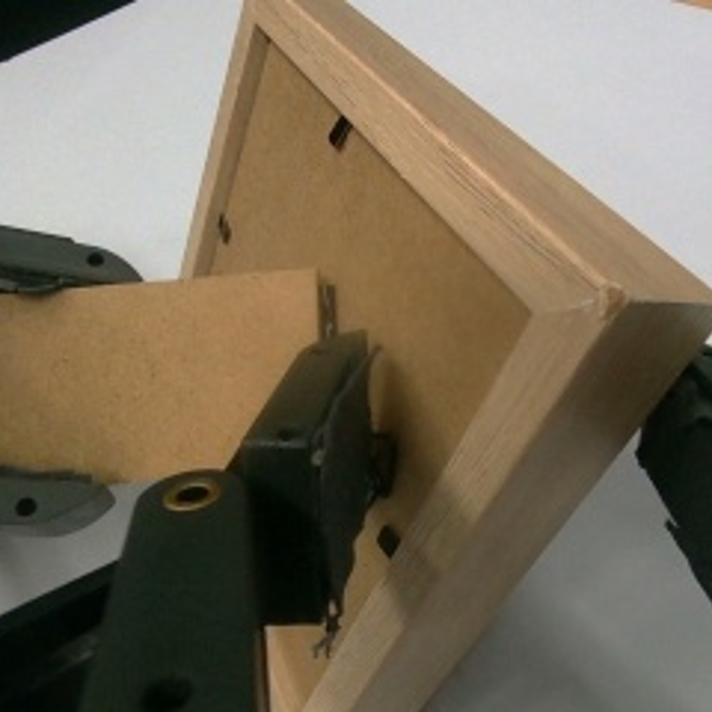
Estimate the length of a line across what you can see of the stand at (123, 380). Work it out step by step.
True size ≈ 3.8 cm
Edge pixels: (114, 285), (133, 483)
Size in the image = √((133 - 114)² + (483 - 285)²) = 199 px
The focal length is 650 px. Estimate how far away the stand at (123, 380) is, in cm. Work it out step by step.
Depth = focal length × true size / size in the image = 650 × 3.8 / 199 = 12.4 cm
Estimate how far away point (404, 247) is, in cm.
9.1
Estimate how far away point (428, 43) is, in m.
0.339
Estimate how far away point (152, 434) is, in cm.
12.2
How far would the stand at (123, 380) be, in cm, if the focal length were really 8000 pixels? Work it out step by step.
Depth = focal length × true size / size in the image = 8000 × 3.8 / 199 = 152.8 cm
